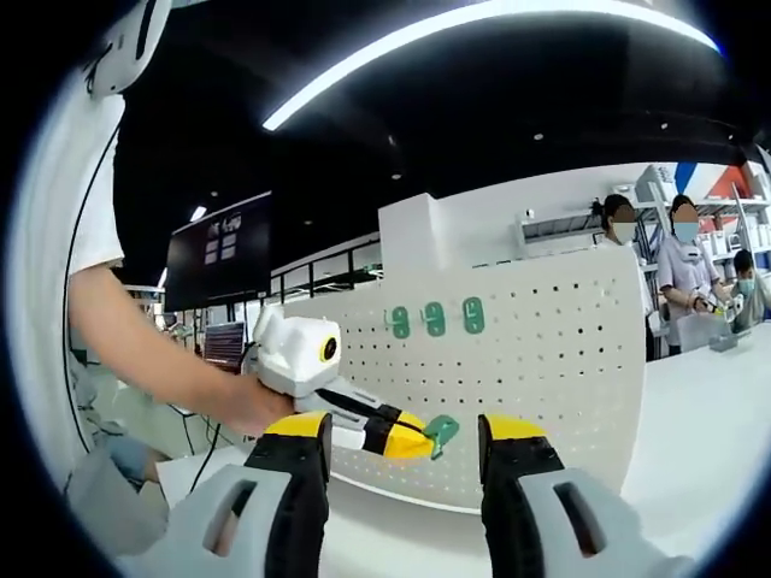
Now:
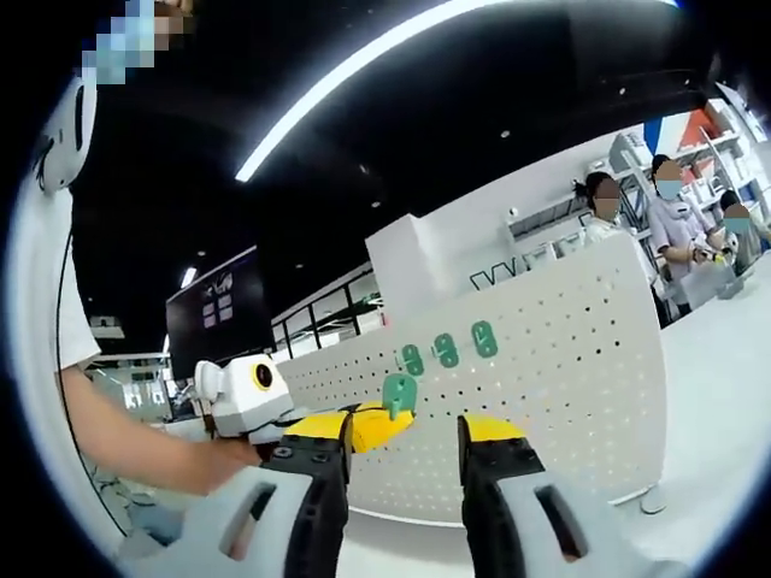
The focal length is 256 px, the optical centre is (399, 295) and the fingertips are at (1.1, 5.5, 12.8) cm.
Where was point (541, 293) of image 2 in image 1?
[537, 282]
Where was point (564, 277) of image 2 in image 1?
[562, 272]
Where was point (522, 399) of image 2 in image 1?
[498, 382]
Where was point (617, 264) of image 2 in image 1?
[615, 273]
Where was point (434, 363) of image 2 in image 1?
[420, 329]
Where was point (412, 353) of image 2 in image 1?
[401, 315]
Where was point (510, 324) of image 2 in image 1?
[501, 306]
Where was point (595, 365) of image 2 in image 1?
[576, 366]
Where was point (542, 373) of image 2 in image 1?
[523, 362]
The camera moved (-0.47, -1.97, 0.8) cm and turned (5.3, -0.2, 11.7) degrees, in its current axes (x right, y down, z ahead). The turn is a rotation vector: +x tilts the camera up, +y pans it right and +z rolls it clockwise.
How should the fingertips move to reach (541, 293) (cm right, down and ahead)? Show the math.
In image 1: (537, 282)
Lens distortion: too large to triangulate
Depth by eye: about 25.9 cm
Right of the camera: about 16.1 cm
Down from the camera: about -0.3 cm
Offset = (right, down, depth) - fingertips = (16.1, -0.3, 25.9) - (1.1, 5.5, 12.8) = (15.0, -5.8, 13.1) cm
Between the fingers? no
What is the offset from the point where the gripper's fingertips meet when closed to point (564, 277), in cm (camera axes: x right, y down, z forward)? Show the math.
In image 1: (562, 272)
Lens distortion: too large to triangulate
Depth by eye: about 24.5 cm
Right of the camera: about 18.6 cm
Down from the camera: about -2.1 cm
Offset = (right, down, depth) - fingertips = (18.6, -2.1, 24.5) - (1.1, 5.5, 12.8) = (17.5, -7.6, 11.7) cm
Between the fingers? no
